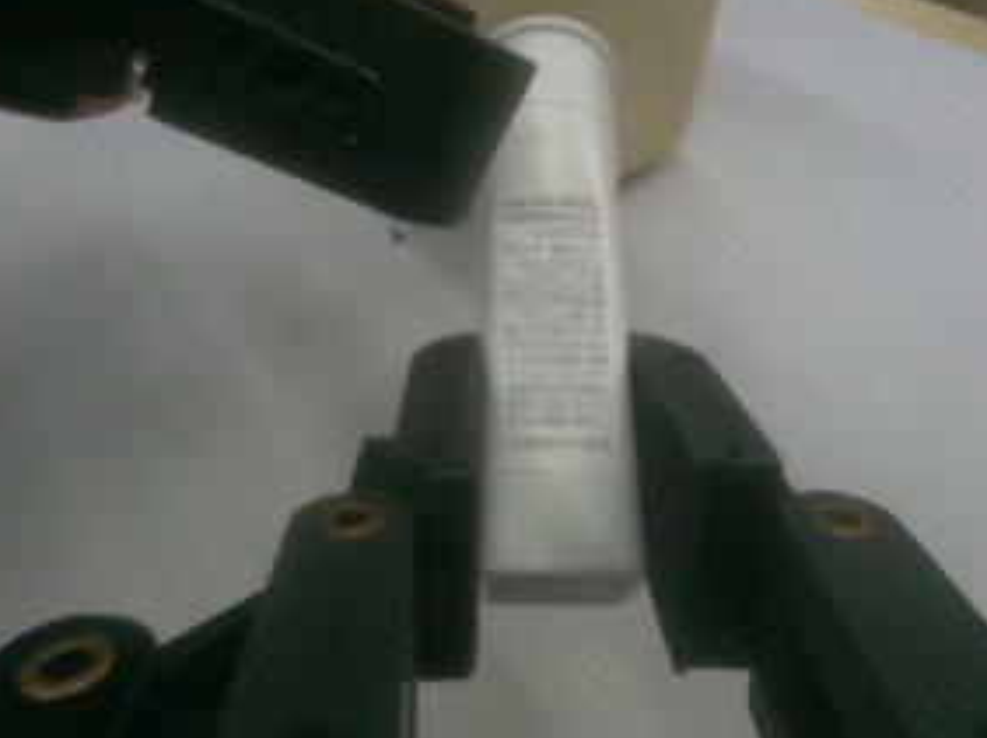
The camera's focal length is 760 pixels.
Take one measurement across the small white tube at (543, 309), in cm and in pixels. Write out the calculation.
Actual span: about 1.5 cm
Edges: (486, 311), (619, 308)
Span in pixels = sqrt((619 - 486)^2 + (311 - 308)^2) = 133 px
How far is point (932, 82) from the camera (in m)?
0.313
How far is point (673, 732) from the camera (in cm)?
13.8
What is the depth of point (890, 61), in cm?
32.7
